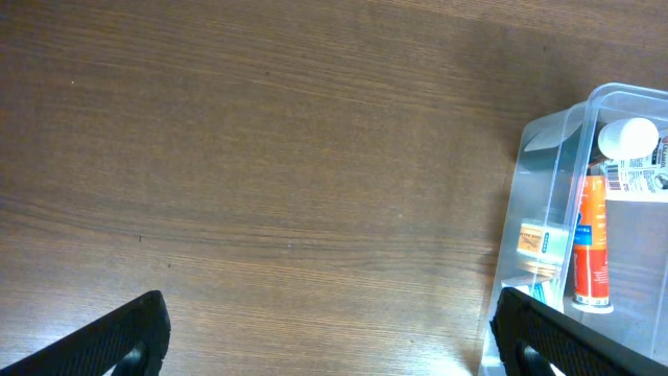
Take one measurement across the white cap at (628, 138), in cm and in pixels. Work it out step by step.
Actual span ≈ 2.9 cm
Opposite edges: (628, 119), (628, 159)
Span in pixels = 159 - 119 = 40 px
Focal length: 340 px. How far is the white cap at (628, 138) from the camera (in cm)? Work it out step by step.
Depth = focal length × actual span / span in pixels = 340 × 2.9 / 40 = 24.6 cm
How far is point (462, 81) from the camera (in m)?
0.35
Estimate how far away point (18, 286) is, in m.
0.32
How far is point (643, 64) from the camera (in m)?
0.37
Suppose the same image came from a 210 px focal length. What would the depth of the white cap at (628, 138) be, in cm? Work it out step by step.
Depth = focal length × actual span / span in pixels = 210 × 2.9 / 40 = 15.2 cm
